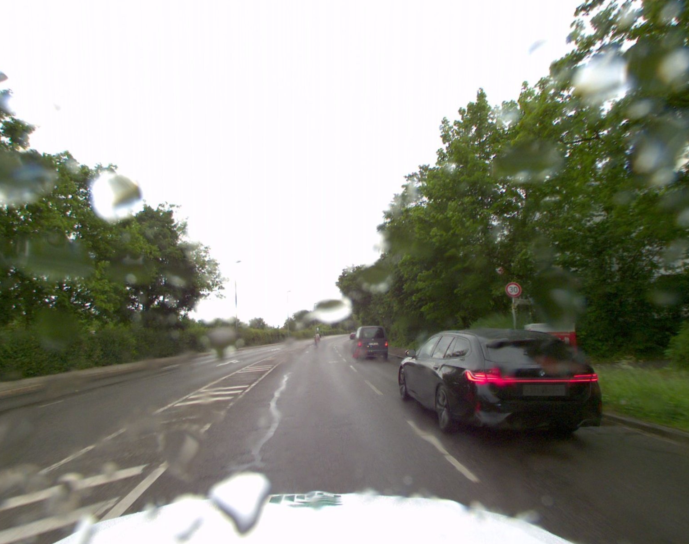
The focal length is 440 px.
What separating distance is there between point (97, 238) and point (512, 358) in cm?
2369

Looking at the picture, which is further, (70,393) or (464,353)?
(70,393)

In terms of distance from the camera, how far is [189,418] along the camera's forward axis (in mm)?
6613

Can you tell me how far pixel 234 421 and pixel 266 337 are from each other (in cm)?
6691

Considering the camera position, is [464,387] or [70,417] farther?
[70,417]

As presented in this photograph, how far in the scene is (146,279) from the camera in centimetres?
2801

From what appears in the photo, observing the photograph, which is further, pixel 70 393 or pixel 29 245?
pixel 29 245

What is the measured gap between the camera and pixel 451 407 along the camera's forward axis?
6.21 m

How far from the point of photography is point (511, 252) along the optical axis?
69.9 ft

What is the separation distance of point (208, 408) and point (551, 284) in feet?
59.1

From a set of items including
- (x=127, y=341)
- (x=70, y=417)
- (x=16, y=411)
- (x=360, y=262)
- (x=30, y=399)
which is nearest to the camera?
(x=70, y=417)

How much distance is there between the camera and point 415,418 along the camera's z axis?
692 cm

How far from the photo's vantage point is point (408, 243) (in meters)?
22.7

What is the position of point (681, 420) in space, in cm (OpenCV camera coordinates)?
(456, 203, 630)

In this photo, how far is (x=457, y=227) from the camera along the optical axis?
19535 millimetres

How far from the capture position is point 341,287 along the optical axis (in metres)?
56.4

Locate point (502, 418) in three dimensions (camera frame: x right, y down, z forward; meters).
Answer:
(1.82, 1.69, 5.16)

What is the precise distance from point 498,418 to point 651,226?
12527mm

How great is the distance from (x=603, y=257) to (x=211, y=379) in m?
16.3

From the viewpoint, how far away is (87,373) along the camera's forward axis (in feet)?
55.5

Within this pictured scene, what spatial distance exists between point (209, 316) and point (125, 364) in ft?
135

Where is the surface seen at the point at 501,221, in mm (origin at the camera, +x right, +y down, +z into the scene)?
(6892, -2126, 20931)

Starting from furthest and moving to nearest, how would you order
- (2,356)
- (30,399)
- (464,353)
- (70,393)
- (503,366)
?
(2,356) → (70,393) → (30,399) → (464,353) → (503,366)
